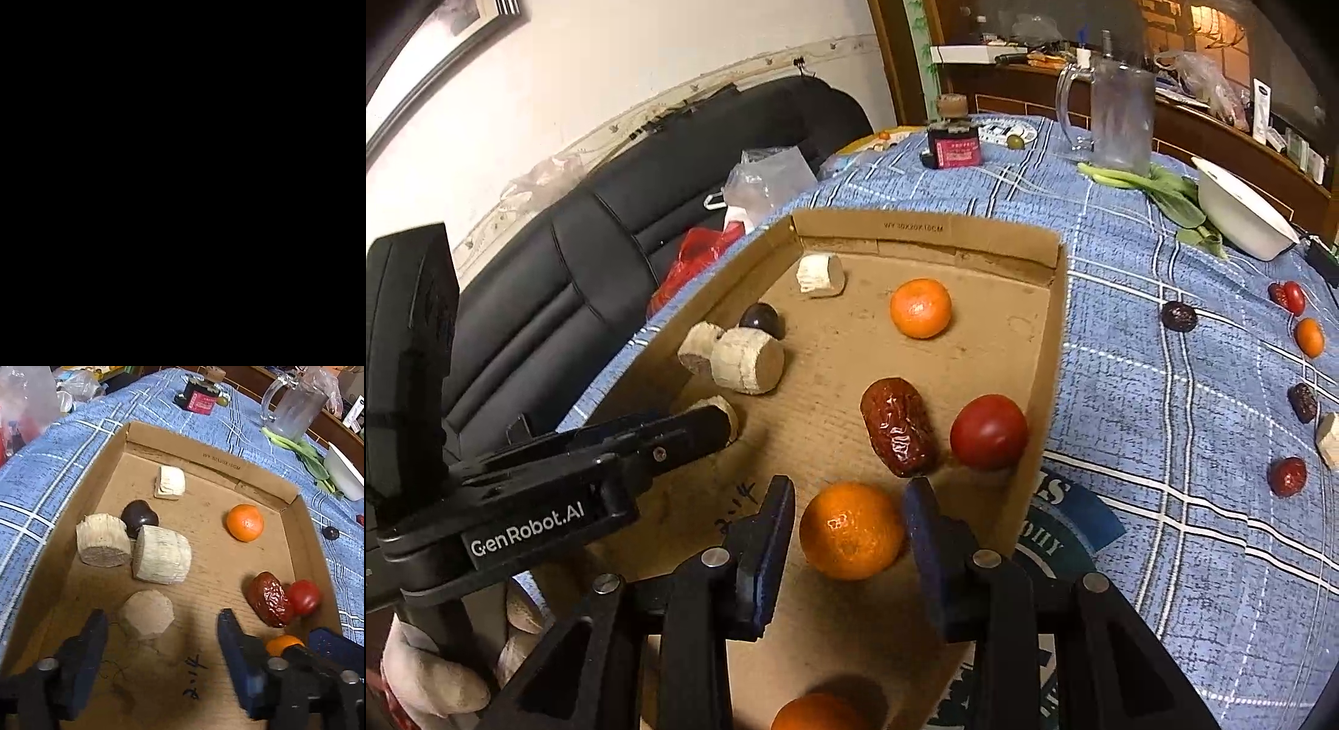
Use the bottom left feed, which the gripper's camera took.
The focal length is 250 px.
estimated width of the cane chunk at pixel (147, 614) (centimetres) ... 2.7
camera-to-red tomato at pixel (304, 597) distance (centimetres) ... 17.7
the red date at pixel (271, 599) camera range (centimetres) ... 16.5
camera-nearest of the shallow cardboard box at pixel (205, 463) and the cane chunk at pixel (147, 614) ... cane chunk
